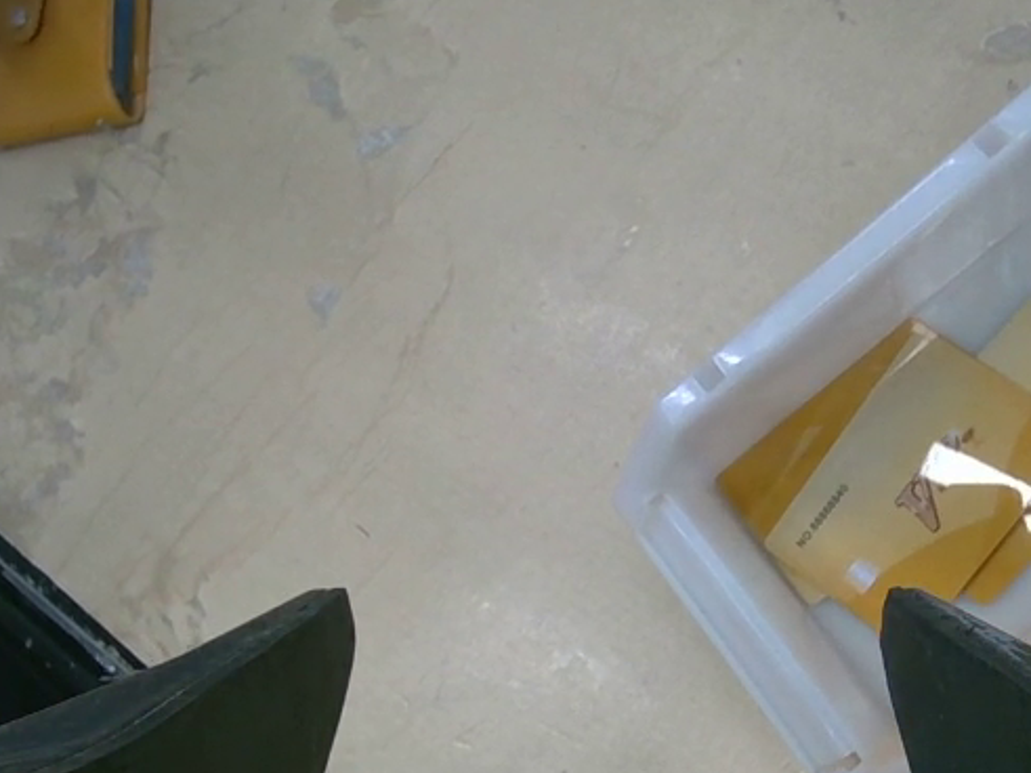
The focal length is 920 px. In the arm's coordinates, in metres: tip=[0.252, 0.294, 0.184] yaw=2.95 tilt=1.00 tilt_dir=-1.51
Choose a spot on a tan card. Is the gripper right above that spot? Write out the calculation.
Tan card: at (950, 448)
Going straight down, the gripper lands at: (782, 600)
Error right in the picture ≈ 0.050 m
Error up in the picture ≈ 0.046 m
Picture right, in the arm's axes = (cos(yaw), sin(yaw)) = (cos(2.95), sin(2.95)) = (-0.982, 0.190)
Picture up, in the arm's axes = (-sin(yaw), cos(yaw)) = (-0.190, -0.982)
Move = error right * picture right + error up * picture up = 0.050 * (-0.982, 0.190) + 0.046 * (-0.190, -0.982) = (-0.058, -0.036) m
New position = tip + move = (0.252, 0.294) + (-0.058, -0.036) = (0.194, 0.258) m
Length of the move = sqrt((-0.058)^2 + (-0.036)^2) = 0.068 m
Lined up (within 0.02 m)? 0.068 >= 0.02, so no
